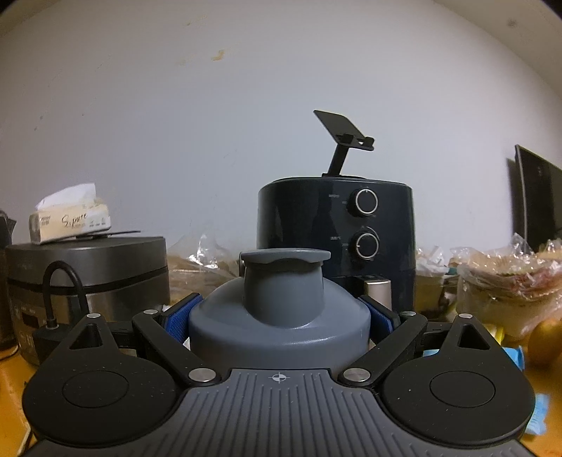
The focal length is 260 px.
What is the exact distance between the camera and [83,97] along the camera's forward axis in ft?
2.268

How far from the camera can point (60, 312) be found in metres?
0.209

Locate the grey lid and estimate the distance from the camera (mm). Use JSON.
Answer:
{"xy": [281, 295], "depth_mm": 93}

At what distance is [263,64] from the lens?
78.0 centimetres

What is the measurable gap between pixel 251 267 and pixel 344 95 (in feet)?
3.020

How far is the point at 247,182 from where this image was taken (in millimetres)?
782

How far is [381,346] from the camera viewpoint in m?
0.074

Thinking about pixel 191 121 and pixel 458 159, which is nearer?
pixel 191 121

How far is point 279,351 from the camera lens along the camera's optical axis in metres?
0.087

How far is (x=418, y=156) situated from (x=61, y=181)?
1335mm

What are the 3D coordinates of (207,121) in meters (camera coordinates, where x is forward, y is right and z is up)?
(0.762, -0.232, 0.374)

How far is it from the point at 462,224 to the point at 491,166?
15.31 inches

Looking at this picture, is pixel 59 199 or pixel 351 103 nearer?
pixel 59 199

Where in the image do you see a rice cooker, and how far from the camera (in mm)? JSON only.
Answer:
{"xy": [88, 274], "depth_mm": 233}

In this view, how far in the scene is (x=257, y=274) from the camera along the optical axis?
0.096 metres

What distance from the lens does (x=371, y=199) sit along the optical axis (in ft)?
1.085

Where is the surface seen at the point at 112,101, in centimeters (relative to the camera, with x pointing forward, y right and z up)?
(71.2, -60.3, 49.3)

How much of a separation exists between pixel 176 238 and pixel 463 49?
1.728m

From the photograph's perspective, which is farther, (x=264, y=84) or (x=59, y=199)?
(x=264, y=84)

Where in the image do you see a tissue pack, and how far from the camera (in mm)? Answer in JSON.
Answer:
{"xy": [70, 221], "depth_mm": 274}
